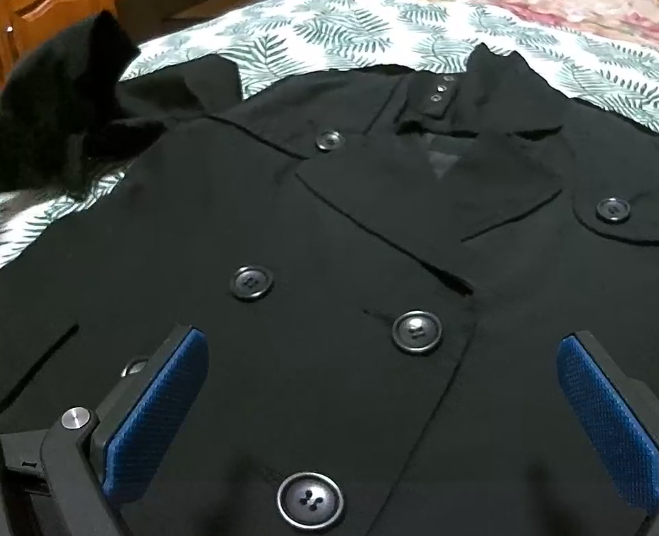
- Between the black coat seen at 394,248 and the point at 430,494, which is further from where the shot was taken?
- It's the black coat seen at 394,248.
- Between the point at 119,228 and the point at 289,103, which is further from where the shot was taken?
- It's the point at 289,103.
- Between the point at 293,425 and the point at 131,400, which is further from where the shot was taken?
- It's the point at 293,425.
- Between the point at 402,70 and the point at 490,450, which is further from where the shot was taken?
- It's the point at 402,70.
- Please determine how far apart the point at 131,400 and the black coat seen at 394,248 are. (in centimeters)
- About 17.5 cm, straight-line.
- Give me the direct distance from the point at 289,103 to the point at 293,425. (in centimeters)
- Best guess: 28.1 cm.
